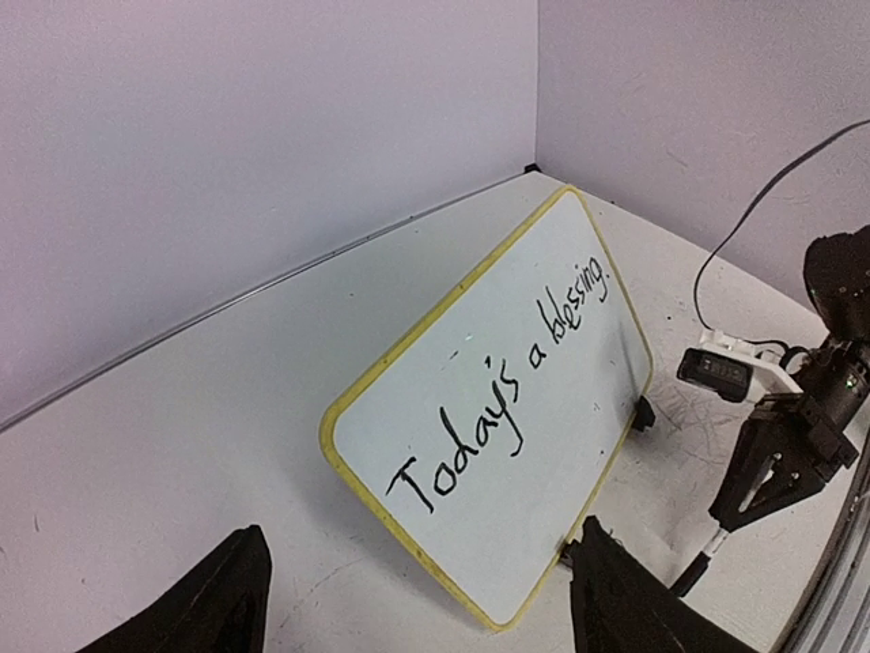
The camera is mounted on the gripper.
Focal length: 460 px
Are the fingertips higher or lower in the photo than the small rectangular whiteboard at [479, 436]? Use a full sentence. In the photo, the fingertips appear lower than the small rectangular whiteboard at [479, 436].
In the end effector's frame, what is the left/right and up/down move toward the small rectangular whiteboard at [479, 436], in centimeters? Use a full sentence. To line the gripper up with the small rectangular whiteboard at [479, 436] in its own frame, it should move 3.2 cm right and 9.2 cm down.
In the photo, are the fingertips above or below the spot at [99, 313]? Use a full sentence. In the photo, the fingertips are below the spot at [99, 313].
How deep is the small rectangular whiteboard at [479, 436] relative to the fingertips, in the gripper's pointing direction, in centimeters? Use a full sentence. Along the tool axis, the small rectangular whiteboard at [479, 436] sits beyond the tool tip by 15.0 cm.
